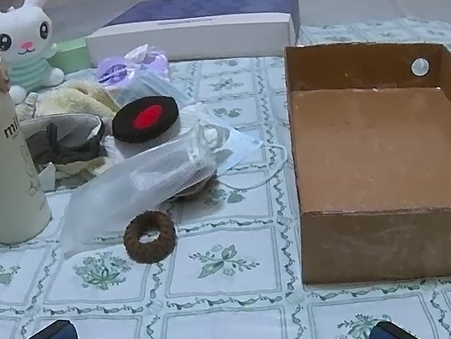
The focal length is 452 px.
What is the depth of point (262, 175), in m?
0.43
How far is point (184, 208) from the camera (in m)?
0.41
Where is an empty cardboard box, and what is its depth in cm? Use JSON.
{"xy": [416, 157], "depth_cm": 42.3}
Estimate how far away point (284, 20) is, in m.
0.65
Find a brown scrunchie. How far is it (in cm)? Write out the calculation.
Location: (150, 237)
Edges: (125, 246), (174, 229)
Span in pixels = sqrt((174 - 125)**2 + (246 - 229)**2) = 52 px
Real span ~ 4.3 cm
Depth = focal length * real span / span in pixels = 452 * 4.3 / 52 = 37.4 cm
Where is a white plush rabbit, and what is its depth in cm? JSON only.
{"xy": [20, 43], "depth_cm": 62.7}
